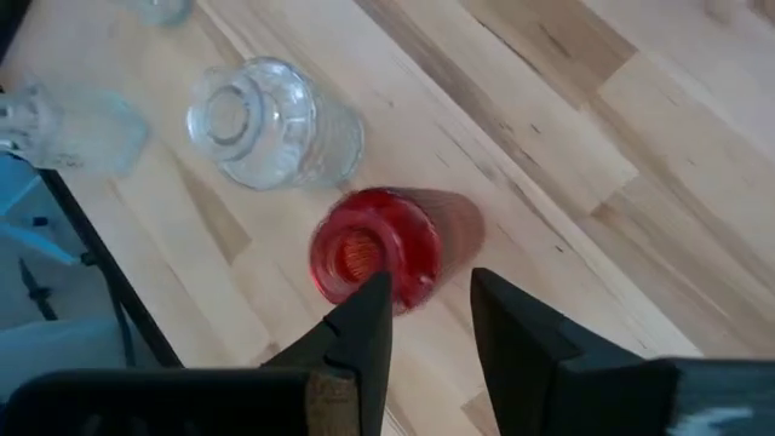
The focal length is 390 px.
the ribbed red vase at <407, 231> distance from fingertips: 33 millimeters
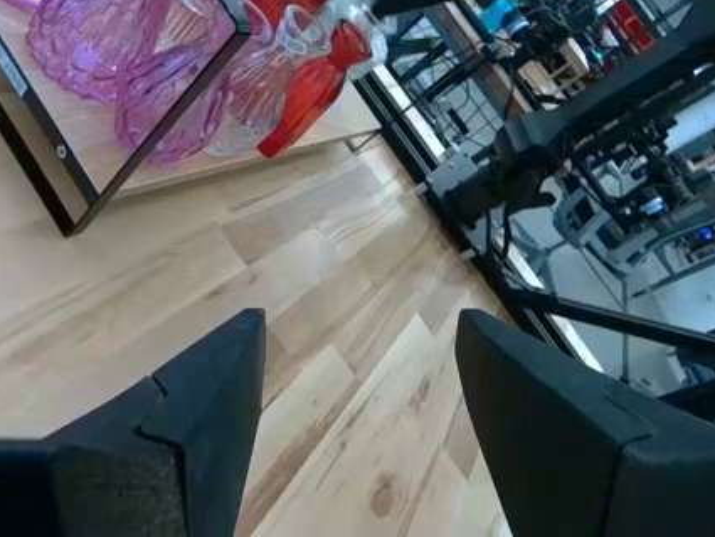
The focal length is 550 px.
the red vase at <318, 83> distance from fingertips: 323 millimeters
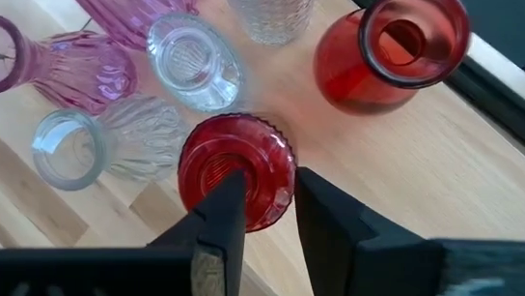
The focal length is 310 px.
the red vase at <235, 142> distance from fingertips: 20 millimeters
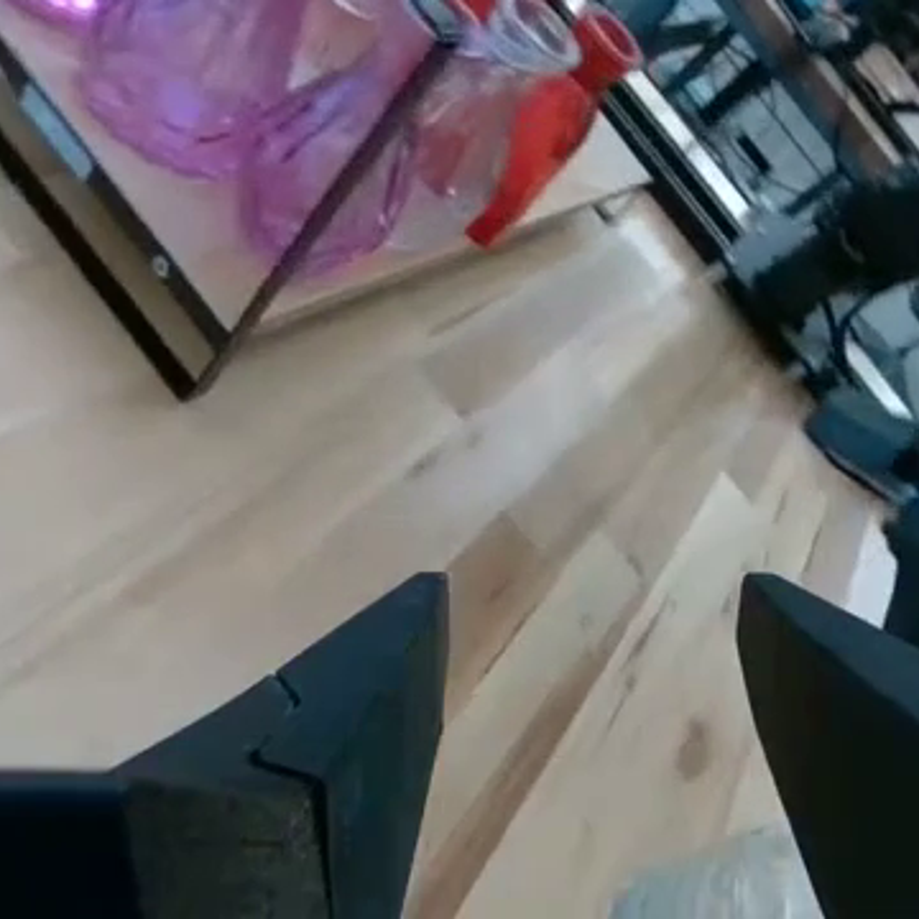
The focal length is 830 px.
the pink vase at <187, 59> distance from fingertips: 265 millimeters
